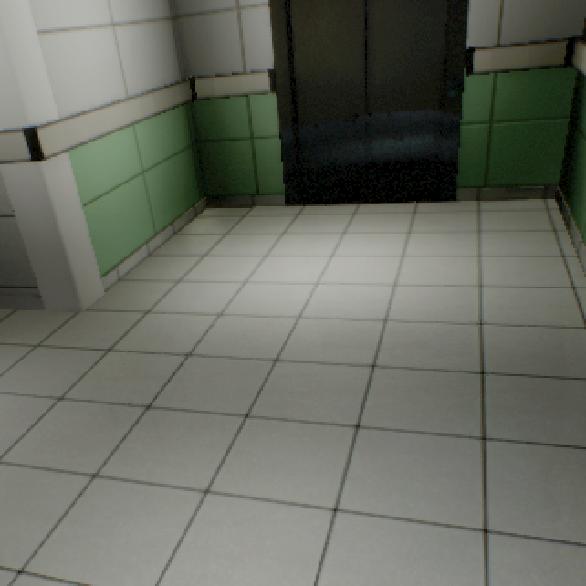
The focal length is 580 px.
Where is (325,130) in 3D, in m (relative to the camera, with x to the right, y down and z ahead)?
(0.26, -1.38, 5.43)

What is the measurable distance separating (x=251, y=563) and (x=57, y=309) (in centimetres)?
263

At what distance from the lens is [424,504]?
2.02m

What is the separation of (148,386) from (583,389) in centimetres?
201

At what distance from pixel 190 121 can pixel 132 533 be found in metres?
4.30

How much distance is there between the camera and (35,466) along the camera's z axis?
2355 millimetres

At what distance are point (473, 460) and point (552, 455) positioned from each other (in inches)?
11.4

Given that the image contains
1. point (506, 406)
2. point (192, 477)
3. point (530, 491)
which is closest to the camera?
point (530, 491)

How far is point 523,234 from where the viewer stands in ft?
14.5

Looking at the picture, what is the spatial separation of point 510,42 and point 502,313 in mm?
2450

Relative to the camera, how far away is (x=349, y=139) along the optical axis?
5.41m

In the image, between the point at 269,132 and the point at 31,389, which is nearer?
the point at 31,389

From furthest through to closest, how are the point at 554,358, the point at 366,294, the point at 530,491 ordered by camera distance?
the point at 366,294, the point at 554,358, the point at 530,491

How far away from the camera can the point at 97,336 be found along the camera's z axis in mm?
3458

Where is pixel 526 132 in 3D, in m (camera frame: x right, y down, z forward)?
(1.81, -1.21, 4.97)

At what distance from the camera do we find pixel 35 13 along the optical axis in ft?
11.4

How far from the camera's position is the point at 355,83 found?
522 centimetres

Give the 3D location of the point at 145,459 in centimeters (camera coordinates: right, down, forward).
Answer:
(-63, 71, 235)

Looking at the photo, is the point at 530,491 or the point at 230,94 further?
the point at 230,94

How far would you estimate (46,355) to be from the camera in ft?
10.8

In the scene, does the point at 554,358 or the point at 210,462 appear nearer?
the point at 210,462

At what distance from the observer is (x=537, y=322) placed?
3.20 metres

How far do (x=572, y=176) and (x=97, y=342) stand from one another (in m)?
3.51
